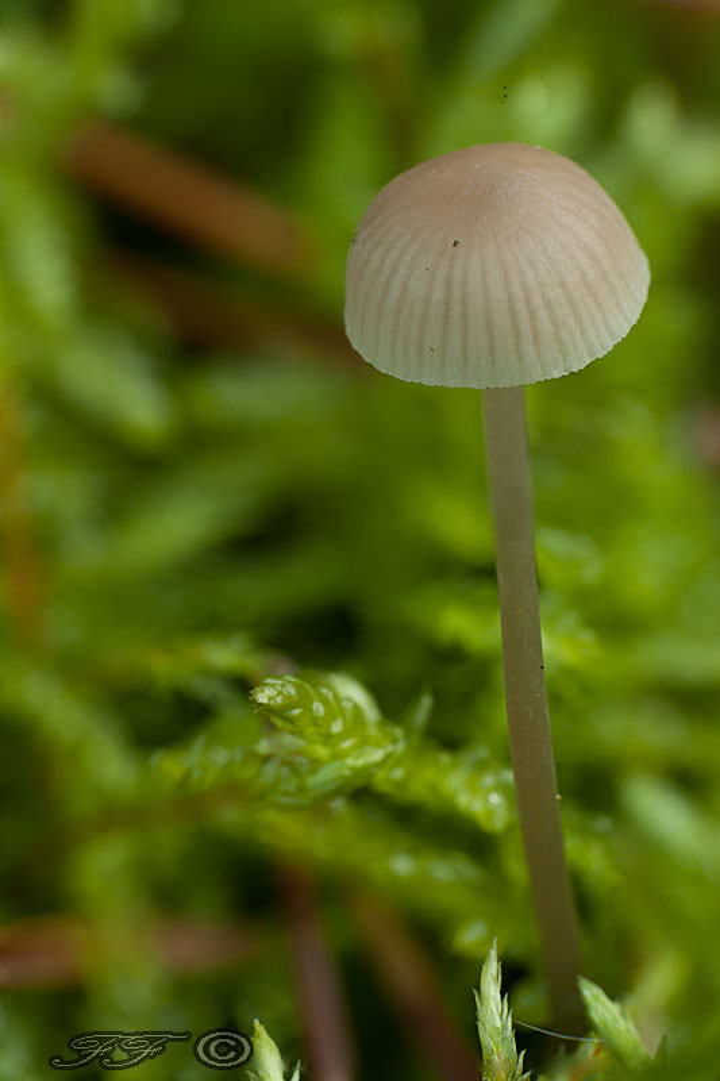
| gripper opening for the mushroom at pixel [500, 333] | 1 centimeter |
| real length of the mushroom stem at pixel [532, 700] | 3 centimeters |
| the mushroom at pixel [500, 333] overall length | 4 centimeters |
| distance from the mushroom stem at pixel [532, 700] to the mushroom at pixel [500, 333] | 2 centimeters |
